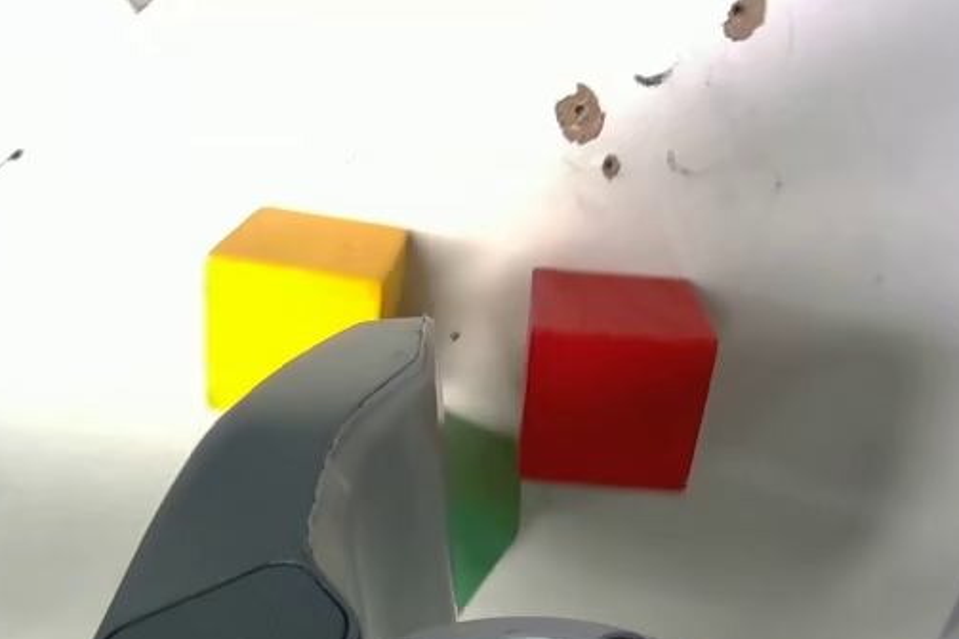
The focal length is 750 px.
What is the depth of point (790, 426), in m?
0.206
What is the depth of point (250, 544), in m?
0.078
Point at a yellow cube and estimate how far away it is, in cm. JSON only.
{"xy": [292, 277], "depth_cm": 16.0}
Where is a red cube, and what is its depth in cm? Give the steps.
Position in the image: (622, 346)
Opposite edges: (526, 373), (707, 388)
Size in pixels = sqrt((707 - 526)**2 + (388 - 373)**2) = 182 px
Actual size ~ 3.8 cm
Distance = focal length * actual size / size in pixels = 750 * 3.8 / 182 = 15.7 cm
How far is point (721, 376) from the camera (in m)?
0.202
